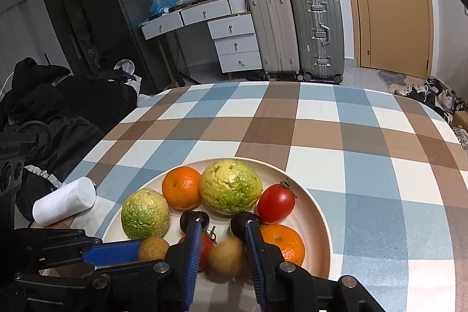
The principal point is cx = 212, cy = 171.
Estimate the camera-relative 3D coordinates of the white paper roll. Units: millimeters. Axes: x right, y down, z forward. Answer: (-244, 34, 247)
